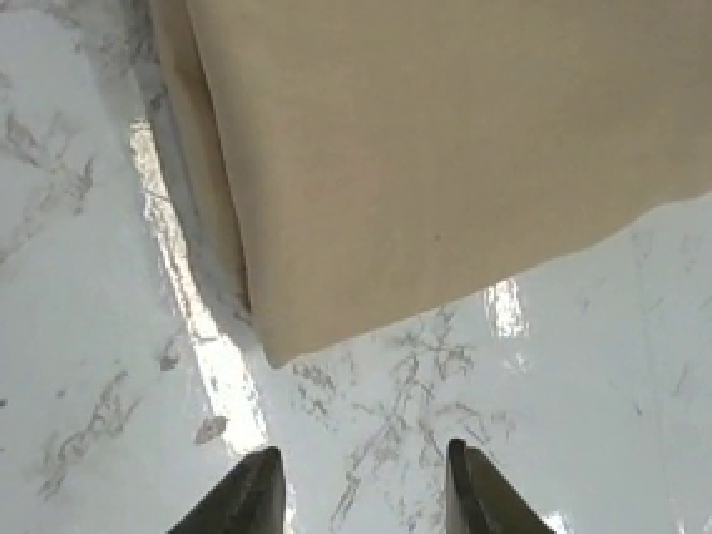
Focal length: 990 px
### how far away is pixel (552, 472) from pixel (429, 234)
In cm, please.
12.2

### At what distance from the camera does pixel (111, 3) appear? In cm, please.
25.5

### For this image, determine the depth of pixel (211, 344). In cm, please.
28.0

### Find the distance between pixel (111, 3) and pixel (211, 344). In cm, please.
9.5

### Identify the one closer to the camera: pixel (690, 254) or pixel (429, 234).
pixel (429, 234)

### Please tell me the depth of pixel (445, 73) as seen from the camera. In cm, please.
27.2

